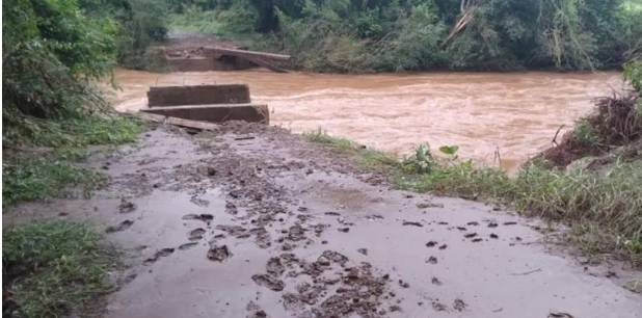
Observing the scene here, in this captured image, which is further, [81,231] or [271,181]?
[271,181]

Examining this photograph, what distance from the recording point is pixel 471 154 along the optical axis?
32.4 ft

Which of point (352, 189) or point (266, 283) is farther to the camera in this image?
point (352, 189)

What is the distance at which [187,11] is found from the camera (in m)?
35.6

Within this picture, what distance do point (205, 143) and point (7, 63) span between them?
2.81 meters

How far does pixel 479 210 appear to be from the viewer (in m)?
5.07

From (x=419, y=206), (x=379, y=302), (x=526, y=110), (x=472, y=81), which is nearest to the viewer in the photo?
(x=379, y=302)

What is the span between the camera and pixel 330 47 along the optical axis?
2273 cm

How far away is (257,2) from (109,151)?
69.2 feet

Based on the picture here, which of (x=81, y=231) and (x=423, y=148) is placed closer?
(x=81, y=231)

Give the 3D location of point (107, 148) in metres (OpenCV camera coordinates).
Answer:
(-2.51, -0.13, 7.29)

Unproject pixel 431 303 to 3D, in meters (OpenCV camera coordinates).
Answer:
(0.62, 0.81, 3.44)

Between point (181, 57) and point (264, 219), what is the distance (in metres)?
18.9

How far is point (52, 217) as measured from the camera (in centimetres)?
455

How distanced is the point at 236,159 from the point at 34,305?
3786mm

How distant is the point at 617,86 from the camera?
1855 cm

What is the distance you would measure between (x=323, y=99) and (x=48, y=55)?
366 inches

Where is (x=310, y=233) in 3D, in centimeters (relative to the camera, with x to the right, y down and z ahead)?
(-8, 54, 450)

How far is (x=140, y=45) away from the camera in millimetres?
23016

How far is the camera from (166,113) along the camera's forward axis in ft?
32.9

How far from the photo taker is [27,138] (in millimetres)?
6141

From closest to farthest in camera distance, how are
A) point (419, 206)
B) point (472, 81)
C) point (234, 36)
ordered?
point (419, 206) < point (472, 81) < point (234, 36)

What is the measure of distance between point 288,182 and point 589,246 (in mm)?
2784
